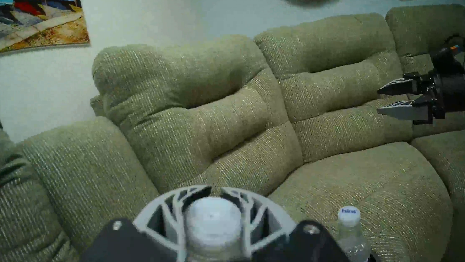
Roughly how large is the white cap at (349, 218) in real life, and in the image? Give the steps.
True size ≈ 3.3 cm
Edges: (349, 205), (349, 227)
Apparent size = 227 − 205 = 22 px
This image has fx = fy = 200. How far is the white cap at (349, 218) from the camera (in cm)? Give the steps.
Distance from the camera = focal length × true size ÷ apparent size = 200 × 3.3 ÷ 22 = 30.0 cm
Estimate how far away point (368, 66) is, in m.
0.883
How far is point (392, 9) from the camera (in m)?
0.842
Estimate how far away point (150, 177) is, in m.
0.631
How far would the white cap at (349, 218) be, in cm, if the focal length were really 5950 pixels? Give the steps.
Distance from the camera = focal length × true size ÷ apparent size = 5950 × 3.3 ÷ 22 = 892.5 cm
